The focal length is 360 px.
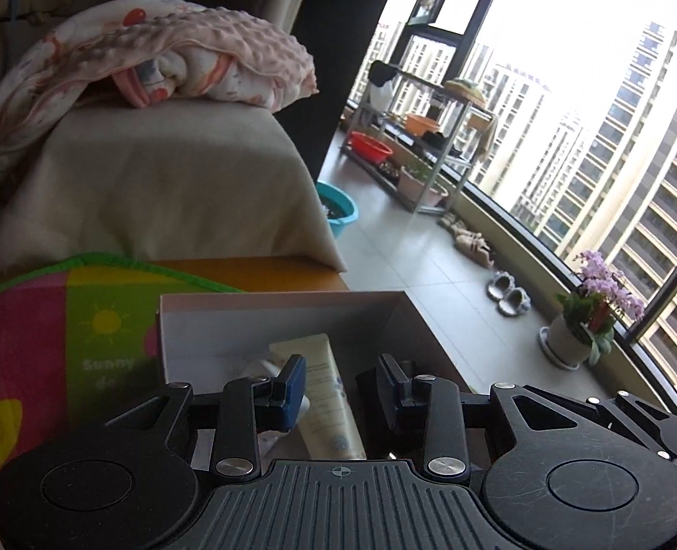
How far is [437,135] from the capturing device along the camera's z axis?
6.329ft

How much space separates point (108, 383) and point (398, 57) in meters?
3.142

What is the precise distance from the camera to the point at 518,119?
6.456 feet

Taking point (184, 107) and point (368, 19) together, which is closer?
point (184, 107)

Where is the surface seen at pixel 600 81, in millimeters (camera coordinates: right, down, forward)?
(1550, -1147, 1475)

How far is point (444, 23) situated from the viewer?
2107 mm

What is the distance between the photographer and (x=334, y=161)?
2.327 meters

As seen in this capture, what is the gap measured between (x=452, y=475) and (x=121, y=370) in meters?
0.240

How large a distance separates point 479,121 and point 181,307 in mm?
2114

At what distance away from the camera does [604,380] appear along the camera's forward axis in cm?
141.3

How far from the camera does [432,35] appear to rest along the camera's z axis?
7.390ft

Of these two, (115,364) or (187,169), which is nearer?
(115,364)

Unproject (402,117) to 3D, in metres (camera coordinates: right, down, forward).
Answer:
(0.445, -1.089, 2.295)

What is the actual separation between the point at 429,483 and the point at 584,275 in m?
1.659

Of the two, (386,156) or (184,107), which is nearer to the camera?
(184,107)

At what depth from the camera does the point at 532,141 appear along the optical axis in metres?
1.944

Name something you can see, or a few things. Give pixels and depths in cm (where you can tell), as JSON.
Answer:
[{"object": "teal basin", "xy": [343, 203], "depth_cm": 149.5}, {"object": "pink blanket", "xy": [171, 54], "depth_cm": 24.5}, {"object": "colourful play mat", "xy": [26, 342]}, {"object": "open cardboard box", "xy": [286, 301], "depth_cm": 24.9}, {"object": "metal rack", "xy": [416, 150]}, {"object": "potted orchid", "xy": [580, 323], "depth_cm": 131.5}]

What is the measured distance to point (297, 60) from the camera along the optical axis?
35.6 centimetres
